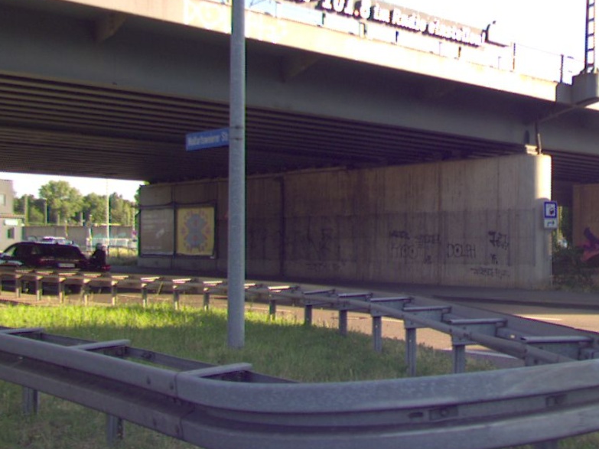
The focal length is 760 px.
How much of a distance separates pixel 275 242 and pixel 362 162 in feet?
18.7

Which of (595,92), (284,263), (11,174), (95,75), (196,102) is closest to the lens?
(95,75)

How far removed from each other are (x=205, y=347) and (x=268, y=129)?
16276 millimetres

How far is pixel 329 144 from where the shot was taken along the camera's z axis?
2855 centimetres

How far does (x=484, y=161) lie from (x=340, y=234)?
27.3 feet

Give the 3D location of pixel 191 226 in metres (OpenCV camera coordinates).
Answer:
(-5.59, 0.10, 42.56)

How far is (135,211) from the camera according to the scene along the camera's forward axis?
4688 cm

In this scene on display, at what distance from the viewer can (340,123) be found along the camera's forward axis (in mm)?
23943

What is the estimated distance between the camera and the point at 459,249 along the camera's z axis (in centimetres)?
2842

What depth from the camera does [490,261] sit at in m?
27.3

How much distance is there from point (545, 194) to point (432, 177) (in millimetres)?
4961

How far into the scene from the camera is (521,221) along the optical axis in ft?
86.3

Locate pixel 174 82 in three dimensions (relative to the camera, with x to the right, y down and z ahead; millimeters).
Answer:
(-3054, -3455, 20134)

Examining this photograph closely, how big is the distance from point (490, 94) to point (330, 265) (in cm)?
1179

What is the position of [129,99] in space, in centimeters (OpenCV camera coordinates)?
(-419, -308, 2055)

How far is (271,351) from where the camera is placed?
8408 mm

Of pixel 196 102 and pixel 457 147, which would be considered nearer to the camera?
pixel 196 102

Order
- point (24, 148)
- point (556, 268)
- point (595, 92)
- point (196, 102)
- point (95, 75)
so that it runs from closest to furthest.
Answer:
point (95, 75) → point (196, 102) → point (595, 92) → point (556, 268) → point (24, 148)

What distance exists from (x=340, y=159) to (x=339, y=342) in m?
25.4

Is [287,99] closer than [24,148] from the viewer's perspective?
Yes

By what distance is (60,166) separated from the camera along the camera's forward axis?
38273mm

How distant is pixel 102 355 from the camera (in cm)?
873

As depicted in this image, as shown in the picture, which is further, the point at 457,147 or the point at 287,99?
the point at 457,147
